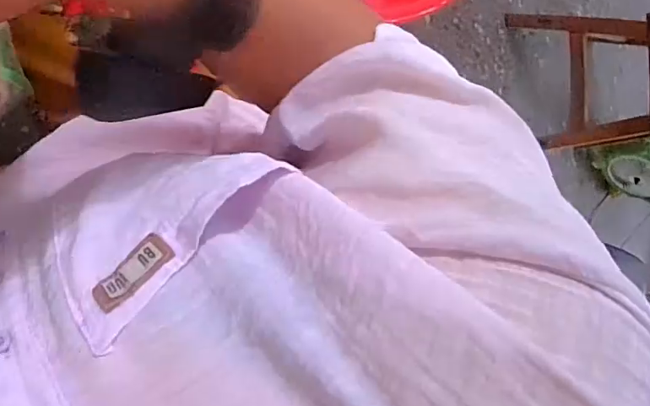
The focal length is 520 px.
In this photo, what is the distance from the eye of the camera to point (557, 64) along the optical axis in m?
1.161

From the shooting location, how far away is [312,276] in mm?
178

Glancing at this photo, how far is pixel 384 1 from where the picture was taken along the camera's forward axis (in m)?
0.823

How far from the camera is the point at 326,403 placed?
5.93 inches

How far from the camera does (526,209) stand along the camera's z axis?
16.5 cm

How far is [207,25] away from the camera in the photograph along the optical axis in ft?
0.685

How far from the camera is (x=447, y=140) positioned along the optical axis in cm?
19.9
